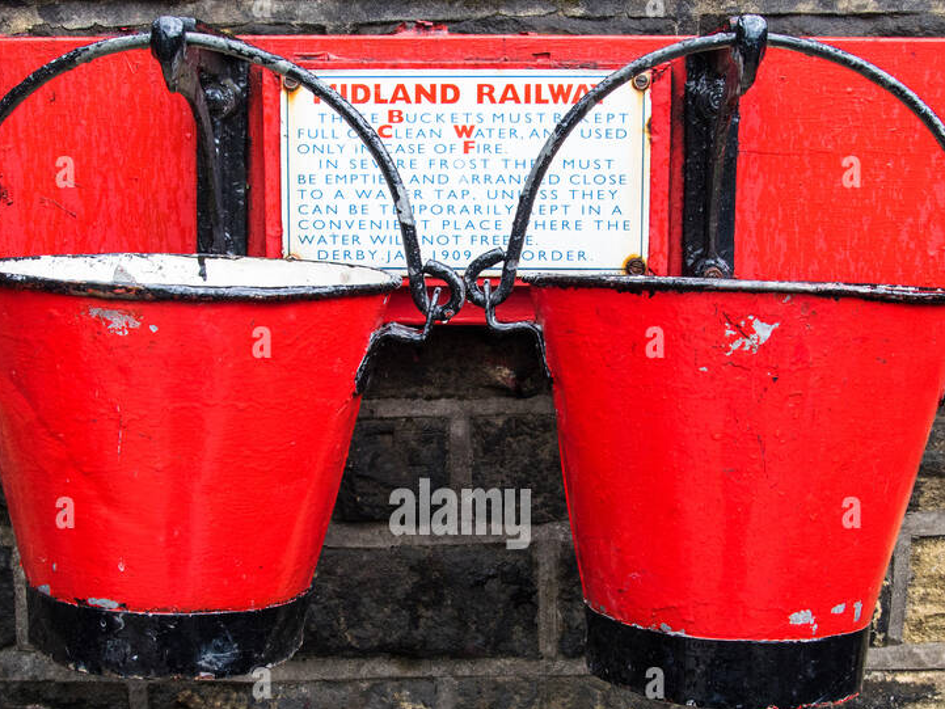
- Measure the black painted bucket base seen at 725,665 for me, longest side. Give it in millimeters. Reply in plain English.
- Measured end to end, the black painted bucket base seen at 725,665 is approximately 171 millimetres.
